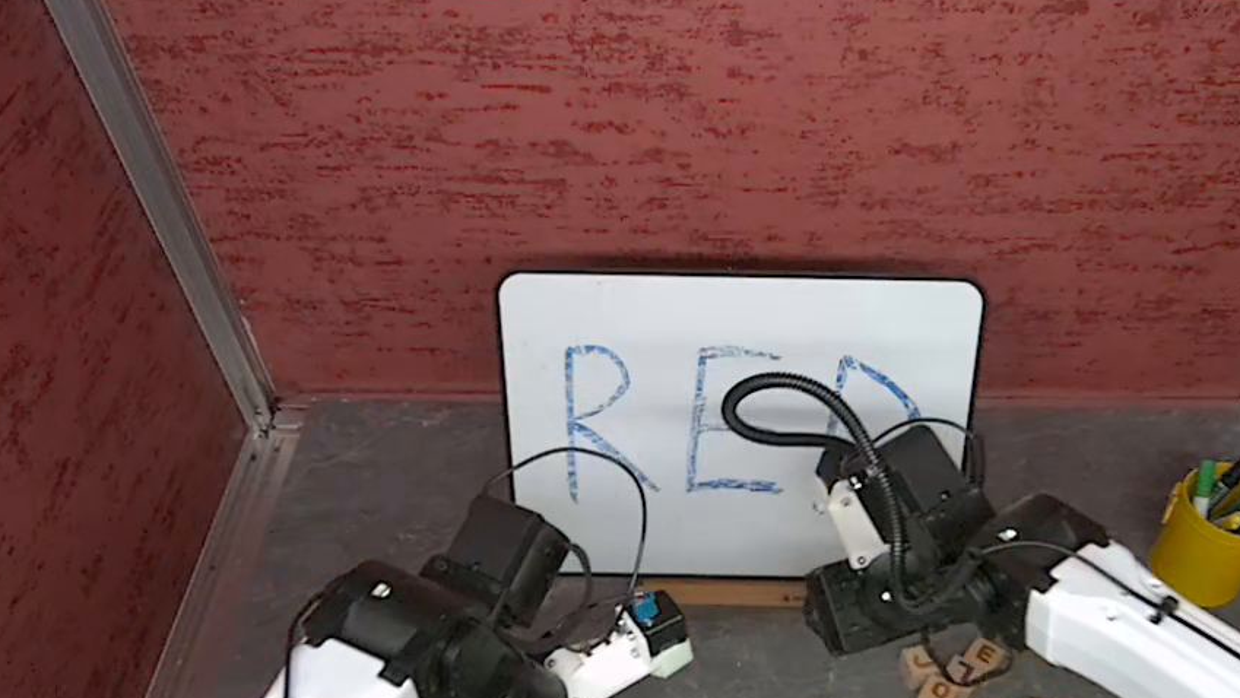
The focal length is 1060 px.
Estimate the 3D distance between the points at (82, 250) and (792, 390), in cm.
69.5
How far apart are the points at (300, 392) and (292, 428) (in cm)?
5.4
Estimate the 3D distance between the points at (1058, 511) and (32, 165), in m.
0.85
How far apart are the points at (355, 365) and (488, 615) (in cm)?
77.0
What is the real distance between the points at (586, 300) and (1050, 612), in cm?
49.7
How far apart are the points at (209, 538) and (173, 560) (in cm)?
6.7
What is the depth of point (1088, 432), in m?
1.21
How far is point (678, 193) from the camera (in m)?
1.04
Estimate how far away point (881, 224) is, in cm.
107.8
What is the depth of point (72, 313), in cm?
91.3
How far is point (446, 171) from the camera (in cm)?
103.0
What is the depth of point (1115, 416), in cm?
123.7
